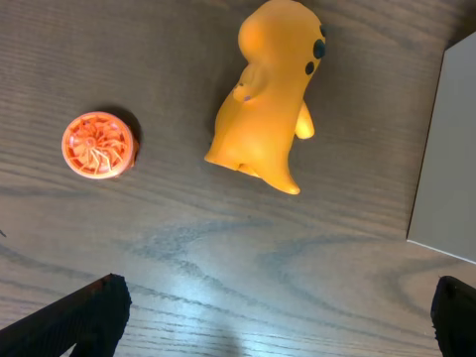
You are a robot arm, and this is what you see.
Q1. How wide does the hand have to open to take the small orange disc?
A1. 5.3 cm

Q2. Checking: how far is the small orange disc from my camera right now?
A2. 24.5 cm

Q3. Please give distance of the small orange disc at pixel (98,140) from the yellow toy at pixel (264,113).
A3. 13.1 cm

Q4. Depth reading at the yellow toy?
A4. 22.0 cm

